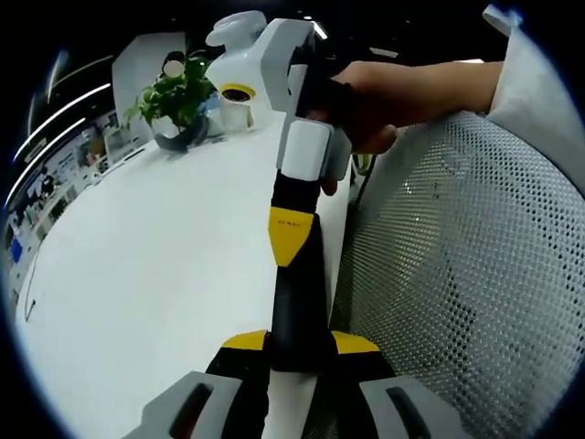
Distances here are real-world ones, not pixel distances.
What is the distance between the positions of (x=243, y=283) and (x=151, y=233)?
0.168m

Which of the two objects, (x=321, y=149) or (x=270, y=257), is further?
(x=270, y=257)

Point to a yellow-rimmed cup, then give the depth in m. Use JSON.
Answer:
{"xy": [238, 92], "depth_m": 0.109}

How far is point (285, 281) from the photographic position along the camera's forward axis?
12.3cm

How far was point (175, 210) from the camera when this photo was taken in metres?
0.236

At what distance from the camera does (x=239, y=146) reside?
416mm

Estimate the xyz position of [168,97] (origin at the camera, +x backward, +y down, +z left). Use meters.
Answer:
(-0.360, -0.412, 0.402)

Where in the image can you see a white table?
(137, 274)

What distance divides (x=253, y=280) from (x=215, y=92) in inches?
23.40

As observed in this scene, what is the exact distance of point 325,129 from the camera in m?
0.084

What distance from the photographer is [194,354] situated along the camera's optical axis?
0.108 meters

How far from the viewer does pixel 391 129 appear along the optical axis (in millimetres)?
111

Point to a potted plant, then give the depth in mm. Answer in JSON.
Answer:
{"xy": [178, 96], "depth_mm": 375}

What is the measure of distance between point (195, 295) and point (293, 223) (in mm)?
112

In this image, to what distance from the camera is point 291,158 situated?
0.091 meters

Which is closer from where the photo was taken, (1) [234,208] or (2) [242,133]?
(1) [234,208]

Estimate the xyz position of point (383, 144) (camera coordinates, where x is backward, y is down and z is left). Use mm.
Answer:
(-119, -65, -58)

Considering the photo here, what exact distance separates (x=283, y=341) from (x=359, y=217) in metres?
0.143

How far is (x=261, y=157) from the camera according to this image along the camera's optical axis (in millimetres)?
351

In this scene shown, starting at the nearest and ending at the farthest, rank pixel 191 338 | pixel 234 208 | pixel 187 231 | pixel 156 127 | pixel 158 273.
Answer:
1. pixel 191 338
2. pixel 158 273
3. pixel 187 231
4. pixel 234 208
5. pixel 156 127
